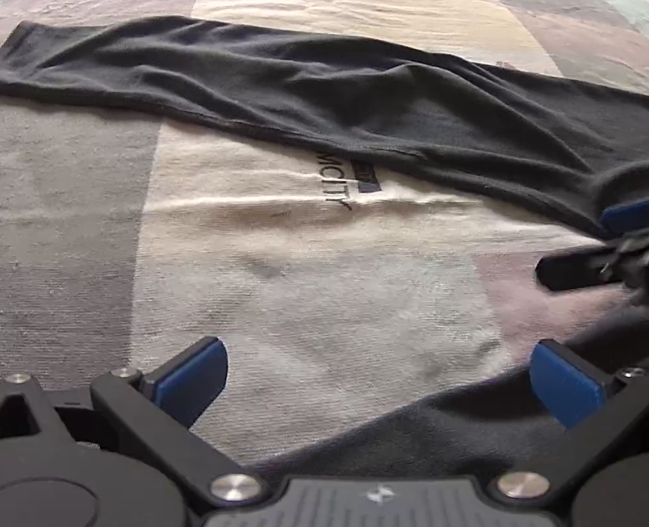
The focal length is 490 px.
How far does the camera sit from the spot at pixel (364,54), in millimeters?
That's 360 mm.
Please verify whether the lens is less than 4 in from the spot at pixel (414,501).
Yes.
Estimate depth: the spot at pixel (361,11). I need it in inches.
Looks like 16.8 in.
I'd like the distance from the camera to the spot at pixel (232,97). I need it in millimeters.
The spot at pixel (232,97) sits about 311 mm away.
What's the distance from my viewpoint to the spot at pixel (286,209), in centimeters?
Approximately 25.7 cm.
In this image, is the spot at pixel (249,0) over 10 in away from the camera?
Yes.
